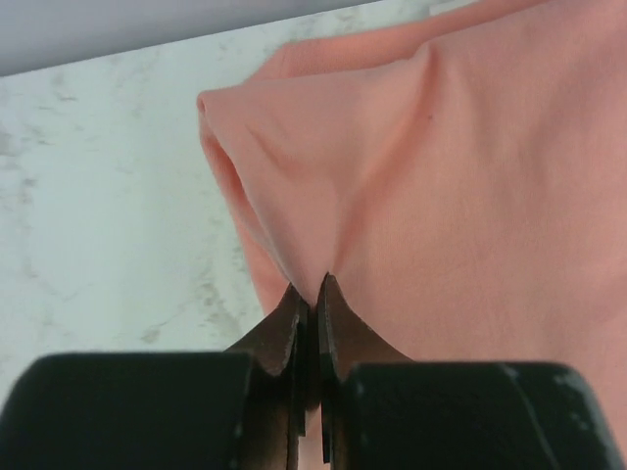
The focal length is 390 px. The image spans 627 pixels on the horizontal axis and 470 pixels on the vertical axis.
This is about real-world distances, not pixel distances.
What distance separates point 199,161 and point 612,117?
186 millimetres

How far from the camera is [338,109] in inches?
6.36

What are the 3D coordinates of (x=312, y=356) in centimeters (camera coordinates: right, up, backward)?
(-0.2, -3.1, -9.8)

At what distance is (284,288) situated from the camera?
0.592ft

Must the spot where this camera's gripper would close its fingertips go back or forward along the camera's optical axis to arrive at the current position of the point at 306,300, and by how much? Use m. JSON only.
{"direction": "back", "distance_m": 0.035}

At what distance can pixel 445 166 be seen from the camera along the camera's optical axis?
0.535 feet

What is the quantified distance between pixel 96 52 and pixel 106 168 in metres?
0.064

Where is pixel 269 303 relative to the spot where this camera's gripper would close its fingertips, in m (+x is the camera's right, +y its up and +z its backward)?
(-0.022, -0.014, -0.038)

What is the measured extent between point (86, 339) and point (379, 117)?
20.6 cm

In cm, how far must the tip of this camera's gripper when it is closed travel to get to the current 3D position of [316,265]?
0.9

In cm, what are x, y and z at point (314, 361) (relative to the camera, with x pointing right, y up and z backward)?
(-0.1, -3.2, -9.9)

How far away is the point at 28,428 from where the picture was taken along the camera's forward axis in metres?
0.030

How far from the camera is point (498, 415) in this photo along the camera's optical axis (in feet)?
0.100

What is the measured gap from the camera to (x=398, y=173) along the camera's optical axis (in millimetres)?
165

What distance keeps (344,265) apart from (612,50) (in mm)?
136

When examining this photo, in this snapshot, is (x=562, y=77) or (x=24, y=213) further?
(x=24, y=213)

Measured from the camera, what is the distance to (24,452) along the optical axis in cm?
2.9

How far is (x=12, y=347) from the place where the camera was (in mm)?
237

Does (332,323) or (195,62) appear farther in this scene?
(195,62)

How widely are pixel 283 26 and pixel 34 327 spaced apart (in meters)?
0.227

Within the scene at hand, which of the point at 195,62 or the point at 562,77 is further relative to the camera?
the point at 195,62

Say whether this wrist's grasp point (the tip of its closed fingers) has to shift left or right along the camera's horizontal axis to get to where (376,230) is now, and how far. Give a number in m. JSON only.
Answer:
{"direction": "right", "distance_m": 0.027}

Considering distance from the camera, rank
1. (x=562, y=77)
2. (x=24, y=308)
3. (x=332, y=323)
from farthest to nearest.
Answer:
(x=24, y=308)
(x=562, y=77)
(x=332, y=323)

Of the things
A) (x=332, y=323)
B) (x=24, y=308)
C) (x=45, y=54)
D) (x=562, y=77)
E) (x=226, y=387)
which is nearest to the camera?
(x=226, y=387)

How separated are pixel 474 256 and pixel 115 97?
203 millimetres

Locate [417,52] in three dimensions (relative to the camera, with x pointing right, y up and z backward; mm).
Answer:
(42, 79, -163)

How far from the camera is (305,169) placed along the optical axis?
16.3 centimetres
